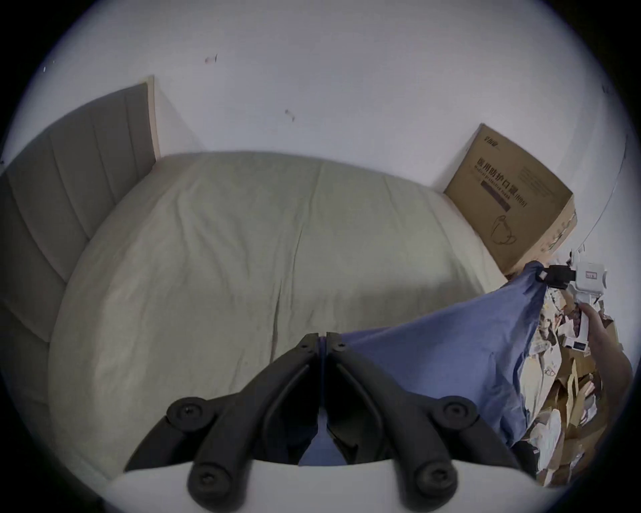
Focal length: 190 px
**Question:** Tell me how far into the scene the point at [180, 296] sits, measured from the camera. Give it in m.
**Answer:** Somewhere near 0.269 m.

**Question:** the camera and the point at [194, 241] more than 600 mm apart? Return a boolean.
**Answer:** false

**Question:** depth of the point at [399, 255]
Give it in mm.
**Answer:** I'd say 455 mm.

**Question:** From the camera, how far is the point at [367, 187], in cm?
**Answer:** 65.5 cm from the camera.

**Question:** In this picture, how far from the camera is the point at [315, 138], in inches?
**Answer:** That's 27.0 in.

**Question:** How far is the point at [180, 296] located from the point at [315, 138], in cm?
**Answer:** approx 73.3 cm

